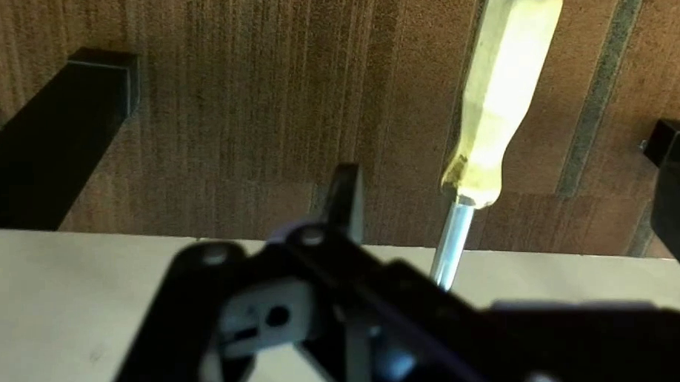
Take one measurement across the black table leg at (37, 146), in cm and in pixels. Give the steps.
Actual size ≈ 14.3 cm
Opposite edges: (9, 120), (82, 189)
Apparent size = √((82 - 9)² + (189 - 120)²) = 100 px
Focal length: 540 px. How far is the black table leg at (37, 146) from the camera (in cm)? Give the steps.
Depth = focal length × actual size / apparent size = 540 × 14.3 / 100 = 77.2 cm
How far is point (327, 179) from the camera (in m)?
1.232
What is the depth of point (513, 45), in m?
0.258
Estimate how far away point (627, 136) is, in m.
1.372
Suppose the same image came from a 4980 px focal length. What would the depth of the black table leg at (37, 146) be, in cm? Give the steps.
Depth = focal length × actual size / apparent size = 4980 × 14.3 / 100 = 712.1 cm
